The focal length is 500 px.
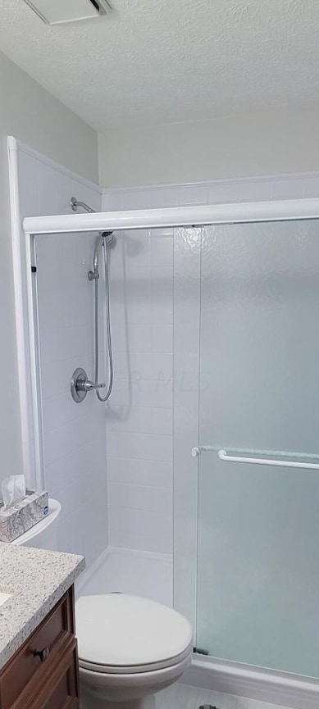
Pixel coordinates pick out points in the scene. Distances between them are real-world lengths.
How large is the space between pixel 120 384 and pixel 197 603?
1213 mm

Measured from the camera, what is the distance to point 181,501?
2.08 meters

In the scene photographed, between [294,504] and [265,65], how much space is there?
1650 mm

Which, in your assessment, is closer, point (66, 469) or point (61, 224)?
point (61, 224)

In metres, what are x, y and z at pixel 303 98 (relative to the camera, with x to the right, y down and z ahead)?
(0.60, -1.07, 2.19)

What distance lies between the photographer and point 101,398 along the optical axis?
8.97 feet

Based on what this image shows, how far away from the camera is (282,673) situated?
1.89m

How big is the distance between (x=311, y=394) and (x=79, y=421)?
115 centimetres

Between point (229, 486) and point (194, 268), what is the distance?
897mm

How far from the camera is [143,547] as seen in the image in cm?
285

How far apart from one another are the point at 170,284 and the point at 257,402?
955mm

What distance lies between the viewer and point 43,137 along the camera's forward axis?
2079 mm

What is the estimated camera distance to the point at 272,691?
187 cm

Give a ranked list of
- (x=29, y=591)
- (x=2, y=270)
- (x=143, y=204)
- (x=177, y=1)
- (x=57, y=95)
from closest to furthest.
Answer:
(x=29, y=591) → (x=177, y=1) → (x=2, y=270) → (x=57, y=95) → (x=143, y=204)

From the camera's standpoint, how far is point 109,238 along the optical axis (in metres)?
2.70

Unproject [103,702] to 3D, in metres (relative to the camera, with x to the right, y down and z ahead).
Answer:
(-0.18, 1.12, 1.56)

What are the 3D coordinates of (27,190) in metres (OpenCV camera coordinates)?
(-0.50, -0.62, 1.95)

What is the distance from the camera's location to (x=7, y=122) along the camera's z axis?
1828 mm

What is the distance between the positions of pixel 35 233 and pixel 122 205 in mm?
903

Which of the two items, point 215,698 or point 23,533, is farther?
point 215,698

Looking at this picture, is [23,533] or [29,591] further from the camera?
[23,533]

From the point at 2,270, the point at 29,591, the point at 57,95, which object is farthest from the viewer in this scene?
the point at 57,95

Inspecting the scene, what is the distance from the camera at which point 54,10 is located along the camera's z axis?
151 cm
